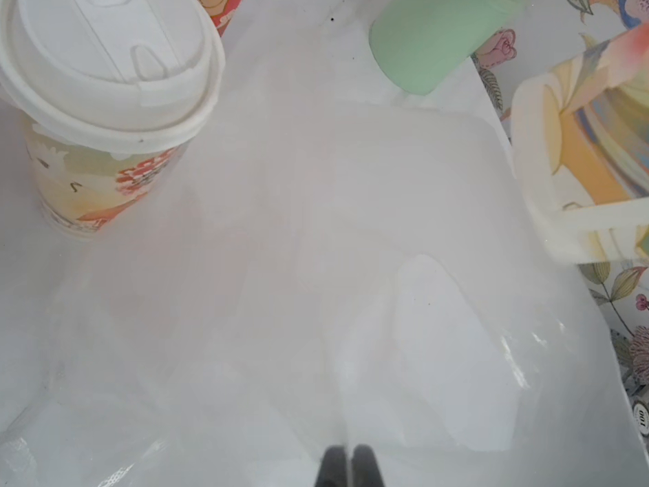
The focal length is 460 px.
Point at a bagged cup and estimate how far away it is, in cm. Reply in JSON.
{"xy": [102, 40], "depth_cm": 17.9}
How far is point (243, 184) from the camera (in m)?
0.390
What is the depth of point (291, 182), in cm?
41.6
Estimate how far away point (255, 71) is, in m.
0.437
